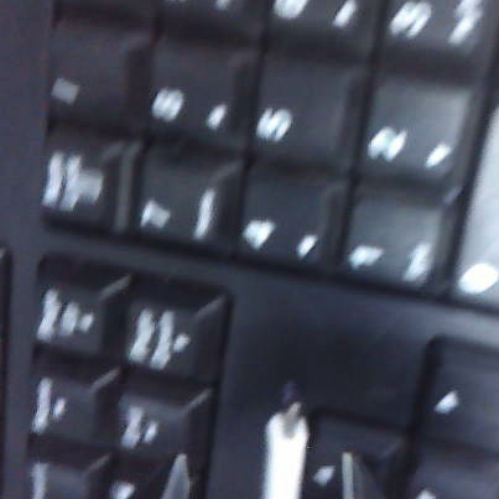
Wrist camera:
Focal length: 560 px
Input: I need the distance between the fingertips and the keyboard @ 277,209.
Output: 4 cm
